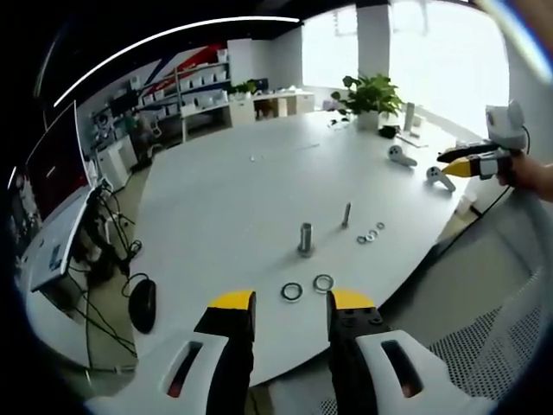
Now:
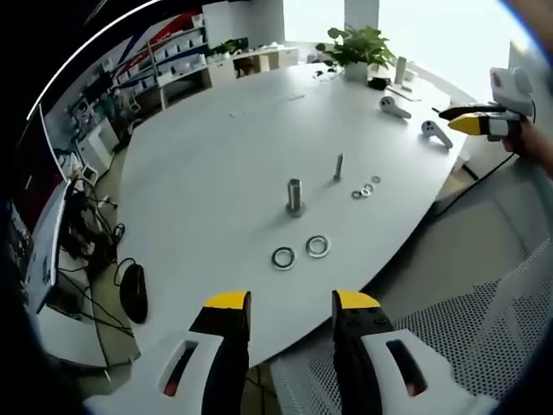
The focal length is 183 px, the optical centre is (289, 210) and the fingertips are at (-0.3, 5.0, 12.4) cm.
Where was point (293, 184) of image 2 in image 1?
[305, 228]
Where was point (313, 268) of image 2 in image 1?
[318, 302]
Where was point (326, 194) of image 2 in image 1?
[334, 238]
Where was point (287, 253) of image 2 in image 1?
[296, 288]
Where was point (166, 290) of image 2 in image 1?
[176, 308]
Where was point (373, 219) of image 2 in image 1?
[376, 261]
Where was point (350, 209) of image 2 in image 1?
[355, 253]
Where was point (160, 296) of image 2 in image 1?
[168, 311]
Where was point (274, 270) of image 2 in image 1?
[282, 301]
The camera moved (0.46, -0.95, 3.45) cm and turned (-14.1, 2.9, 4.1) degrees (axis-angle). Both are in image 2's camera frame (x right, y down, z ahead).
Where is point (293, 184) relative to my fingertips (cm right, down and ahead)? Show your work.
Same point in image 1: (305, 228)
Lens distortion: small
With the camera's turn undone = (305, 228) rotated by (14.1, -2.9, -4.1) degrees = (295, 182)
Parallax in x = 295 - 293 = 2 px, too small to triangulate
Depth by eye ≈ 25.7 cm
Right of the camera = (x - centre x) · depth / focal length = (293 - 289) · 25.7 / 183 = 0.6 cm
Down from the camera = (y - centre y) · depth / focal length = (184 - 210) · 25.7 / 183 = -3.7 cm
From the fingertips = (right, down, depth) - fingertips = (0.6, -3.7, 25.7) - (-0.3, 5.0, 12.4) = (0.9, -8.7, 13.3) cm
If I closed now, would that point be between the fingertips? no
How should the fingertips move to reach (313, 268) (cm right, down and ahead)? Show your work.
Same point in image 1: (318, 302)
Lens distortion: too large to triangulate
Depth by eye ≈ 25.0 cm
Right of the camera ≈ 3.4 cm
Down from the camera ≈ 8.2 cm
From the fingertips = (right, down, depth) - fingertips = (3.4, 8.2, 25.0) - (-0.3, 5.0, 12.4) = (3.7, 3.2, 12.6) cm
If I closed now, would that point be between the fingertips? no
